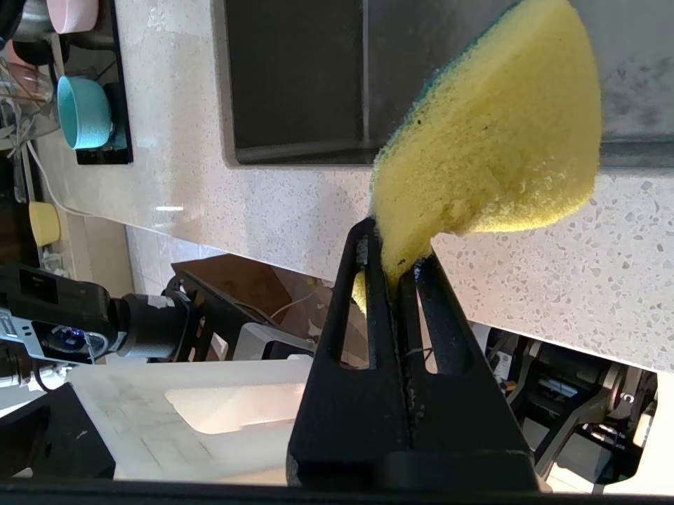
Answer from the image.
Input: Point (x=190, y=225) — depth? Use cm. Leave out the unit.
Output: 59.9
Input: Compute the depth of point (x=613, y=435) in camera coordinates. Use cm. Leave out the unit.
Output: 93.6
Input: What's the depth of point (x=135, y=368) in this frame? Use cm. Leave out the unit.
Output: 33.8
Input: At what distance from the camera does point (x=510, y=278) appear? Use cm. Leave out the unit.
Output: 27.7
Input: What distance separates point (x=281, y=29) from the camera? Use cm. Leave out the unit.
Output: 54.2
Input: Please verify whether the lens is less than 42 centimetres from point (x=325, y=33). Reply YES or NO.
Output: NO
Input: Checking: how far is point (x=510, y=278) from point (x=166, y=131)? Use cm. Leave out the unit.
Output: 50.9
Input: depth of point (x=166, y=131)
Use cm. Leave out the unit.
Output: 61.3
